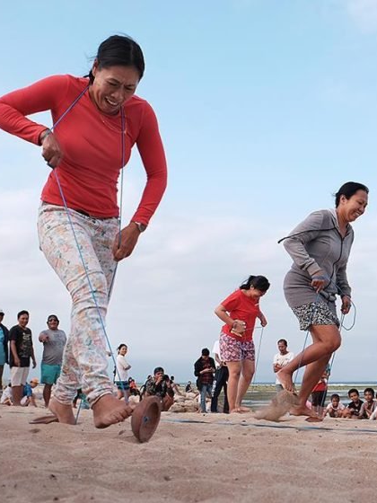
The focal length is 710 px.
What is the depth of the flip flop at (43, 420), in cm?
432.0
